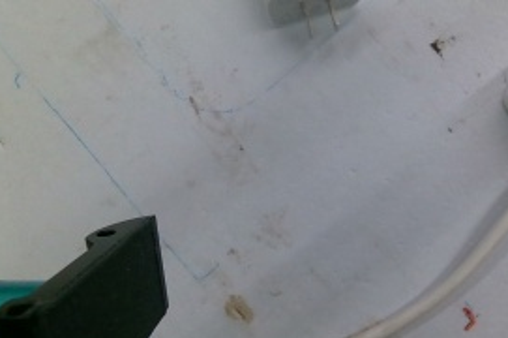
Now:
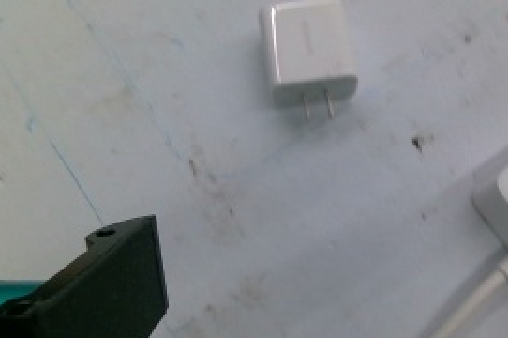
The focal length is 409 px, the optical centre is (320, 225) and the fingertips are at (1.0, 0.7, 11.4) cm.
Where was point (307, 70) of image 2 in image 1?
out of view
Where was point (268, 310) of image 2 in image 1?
[293, 247]
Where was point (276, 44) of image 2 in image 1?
out of view
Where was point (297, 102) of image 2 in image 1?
[297, 16]
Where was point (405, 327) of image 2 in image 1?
[439, 250]
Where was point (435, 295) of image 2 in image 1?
[469, 214]
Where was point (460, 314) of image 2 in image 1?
[498, 231]
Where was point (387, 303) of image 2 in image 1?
[417, 227]
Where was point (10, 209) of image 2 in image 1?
[16, 172]
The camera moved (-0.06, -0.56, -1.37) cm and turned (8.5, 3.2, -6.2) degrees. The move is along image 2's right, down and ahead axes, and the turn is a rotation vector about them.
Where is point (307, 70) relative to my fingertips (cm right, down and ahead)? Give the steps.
In image 1: out of view, so can't triangulate
Depth by eye ≈ 21.0 cm
Right of the camera = (x - centre x) · depth / focal length = (307 - 320) · 21.0 / 409 = -0.7 cm
Down from the camera = (y - centre y) · depth / focal length = (70 - 225) · 21.0 / 409 = -8.0 cm
Offset = (right, down, depth) - fingertips = (-0.7, -8.0, 21.0) - (1.0, 0.7, 11.4) = (-1.7, -8.7, 9.6) cm
Would the fingertips close on that exact spot? no
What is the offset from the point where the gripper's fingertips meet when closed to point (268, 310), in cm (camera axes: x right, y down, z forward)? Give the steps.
In image 1: (293, 247)
Lens distortion: small
Without the rotation = (293, 247) rotated by (-8.5, -3.2, 6.2) degrees = (264, 305)
Parallax in y = 305 - 310 = -5 px, too small to triangulate
Depth by eye ≈ 21.2 cm
Right of the camera = (x - centre x) · depth / focal length = (268 - 320) · 21.2 / 409 = -2.7 cm
Down from the camera = (y - centre y) · depth / focal length = (310 - 225) · 21.2 / 409 = 4.4 cm
Offset = (right, down, depth) - fingertips = (-2.7, 4.4, 21.2) - (1.0, 0.7, 11.4) = (-3.7, 3.7, 9.8) cm
Would the fingertips close on that exact spot? no
